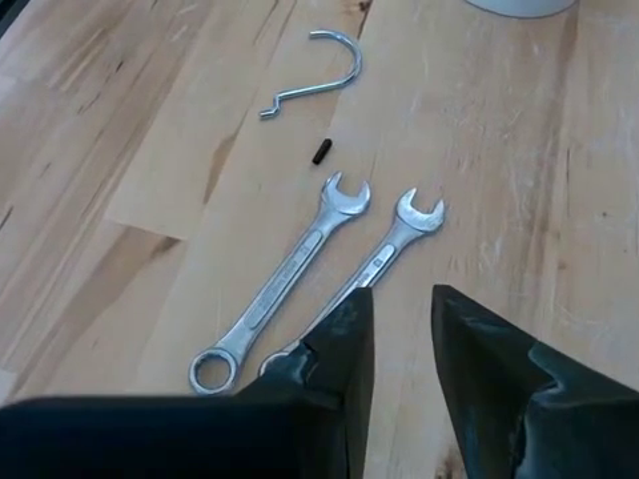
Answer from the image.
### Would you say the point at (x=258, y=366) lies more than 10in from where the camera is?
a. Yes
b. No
b

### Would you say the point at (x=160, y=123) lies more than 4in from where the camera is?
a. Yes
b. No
a

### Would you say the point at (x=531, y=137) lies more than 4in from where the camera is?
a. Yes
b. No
a

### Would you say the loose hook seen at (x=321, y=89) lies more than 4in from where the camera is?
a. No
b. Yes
b

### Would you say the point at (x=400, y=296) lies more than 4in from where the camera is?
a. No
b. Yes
b

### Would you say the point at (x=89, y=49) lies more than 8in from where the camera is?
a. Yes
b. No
a

